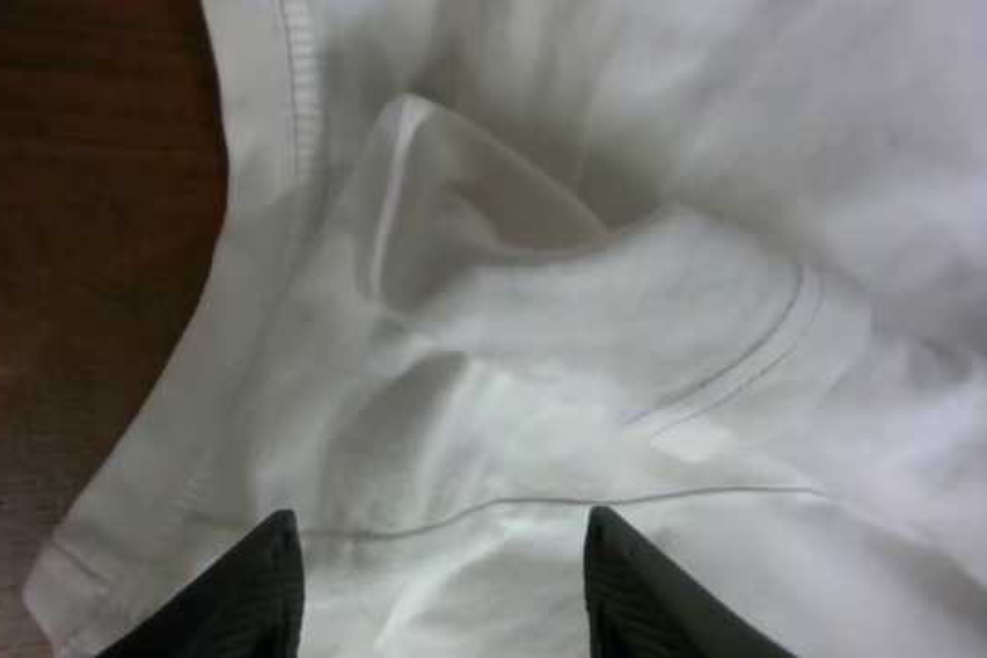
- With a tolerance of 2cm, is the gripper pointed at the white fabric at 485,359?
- Yes
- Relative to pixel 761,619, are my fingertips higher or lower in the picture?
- Higher
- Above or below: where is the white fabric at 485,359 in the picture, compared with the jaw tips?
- Above
